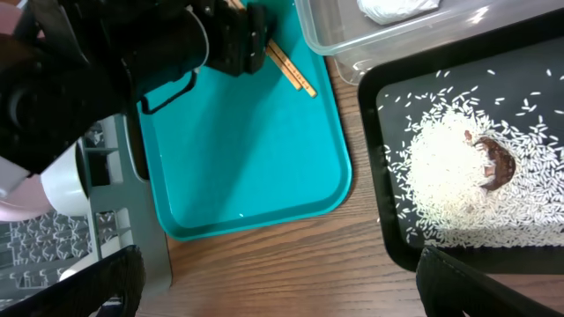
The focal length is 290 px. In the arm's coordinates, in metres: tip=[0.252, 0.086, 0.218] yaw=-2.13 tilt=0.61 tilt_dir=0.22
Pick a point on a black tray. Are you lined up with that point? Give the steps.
Black tray: pixel (530, 260)
Going straight down, the gripper lands at: (375, 191)
Gap right in the picture ≈ 0.123 m
Gap up in the picture ≈ -0.049 m
Picture right, in the arm's axes = (cos(yaw), sin(yaw)) = (cos(-2.13), sin(-2.13)) = (-0.531, -0.848)
Picture up, in the arm's axes = (-sin(yaw), cos(yaw)) = (0.848, -0.531)
Move = gap right * picture right + gap up * picture up = 0.123 * (-0.531, -0.848) + (-0.049) * (0.848, -0.531) = (-0.107, -0.078) m
Target = tip + move = (0.252, 0.086) + (-0.107, -0.078) = (0.145, 0.008) m
Length of the move = sqrt((-0.107)^2 + (-0.078)^2) = 0.132 m
Lined up (within 0.02 m)? 0.132 >= 0.02, so no
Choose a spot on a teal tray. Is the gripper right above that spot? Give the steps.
Teal tray: pixel (249, 162)
Going straight down, the gripper lands at: (375, 191)
Gap right in the picture ≈ -0.158 m
Gap up in the picture ≈ 0.026 m
Picture right, in the arm's axes = (cos(yaw), sin(yaw)) = (cos(-2.13), sin(-2.13)) = (-0.531, -0.848)
Picture up, in the arm's axes = (-sin(yaw), cos(yaw)) = (0.848, -0.531)
Move = gap right * picture right + gap up * picture up = -0.158 * (-0.531, -0.848) + 0.026 * (0.848, -0.531) = (0.106, 0.120) m
Target = tip + move = (0.252, 0.086) + (0.106, 0.120) = (0.358, 0.206) m
Length of the move = sqrt(0.106^2 + 0.120^2) = 0.160 m
Lined up (within 0.02 m)? 0.160 >= 0.02, so no
